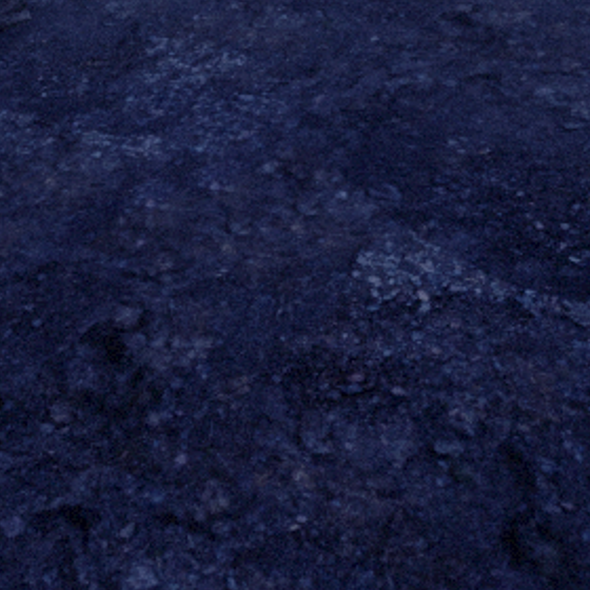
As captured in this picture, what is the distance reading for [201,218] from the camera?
10.9 feet

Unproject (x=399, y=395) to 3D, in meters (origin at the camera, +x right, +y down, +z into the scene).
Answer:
(0.36, 0.38, 2.49)

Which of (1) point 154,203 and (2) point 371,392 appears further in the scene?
(1) point 154,203

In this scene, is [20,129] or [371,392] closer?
[371,392]

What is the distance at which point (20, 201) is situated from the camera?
3.51m

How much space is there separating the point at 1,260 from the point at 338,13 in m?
3.01

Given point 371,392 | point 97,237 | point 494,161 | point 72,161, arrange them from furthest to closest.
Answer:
point 72,161 > point 494,161 > point 97,237 > point 371,392

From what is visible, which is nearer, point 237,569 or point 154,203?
point 237,569

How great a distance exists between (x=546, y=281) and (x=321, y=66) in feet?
7.19

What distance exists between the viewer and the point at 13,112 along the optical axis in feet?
13.9

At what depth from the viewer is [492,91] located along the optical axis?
4.01 meters

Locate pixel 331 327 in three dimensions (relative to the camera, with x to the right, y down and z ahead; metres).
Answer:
(0.13, 0.14, 2.75)

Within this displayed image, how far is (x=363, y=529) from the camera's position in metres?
2.10

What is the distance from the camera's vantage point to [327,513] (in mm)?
2149

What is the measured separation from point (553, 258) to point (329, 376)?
1.13 meters

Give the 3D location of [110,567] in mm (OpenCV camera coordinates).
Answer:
(-590, 871, 2022)

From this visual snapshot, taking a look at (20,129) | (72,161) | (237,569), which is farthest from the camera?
(20,129)

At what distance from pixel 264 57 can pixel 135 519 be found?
3290 mm

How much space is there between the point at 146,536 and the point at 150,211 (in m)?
1.77

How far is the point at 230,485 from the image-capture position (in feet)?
7.31

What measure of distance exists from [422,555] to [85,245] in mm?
2100

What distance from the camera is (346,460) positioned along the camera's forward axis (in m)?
2.29

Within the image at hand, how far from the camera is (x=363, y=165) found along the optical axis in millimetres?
3564
